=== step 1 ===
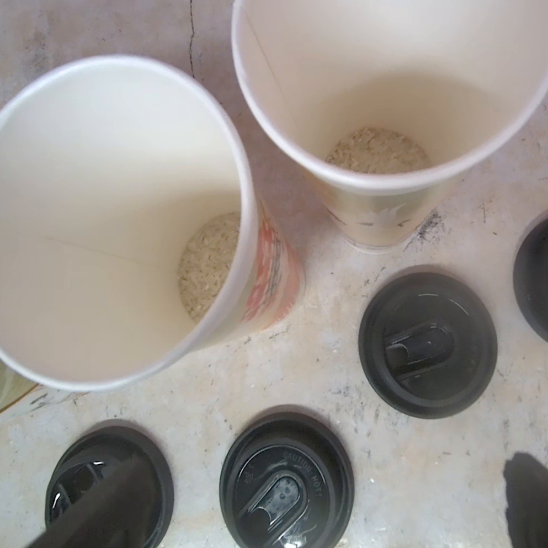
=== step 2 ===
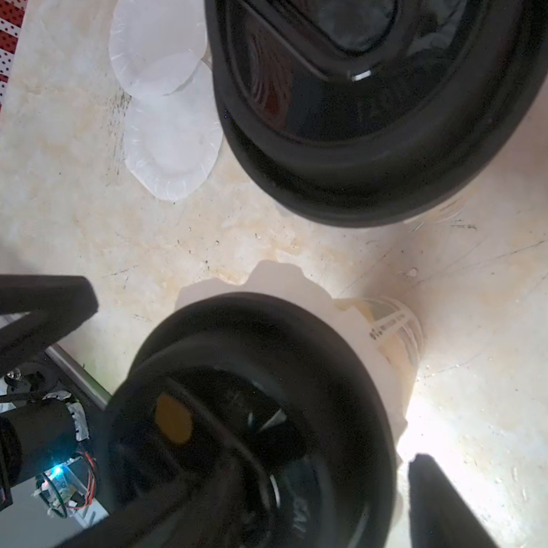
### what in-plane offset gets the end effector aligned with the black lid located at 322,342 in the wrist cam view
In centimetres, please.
0.1 to the left; 3.3 up

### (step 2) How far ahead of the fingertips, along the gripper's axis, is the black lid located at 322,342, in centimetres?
1.4

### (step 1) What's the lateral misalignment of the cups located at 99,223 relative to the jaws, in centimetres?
9.5 to the left

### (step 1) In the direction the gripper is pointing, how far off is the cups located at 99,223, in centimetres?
8.6

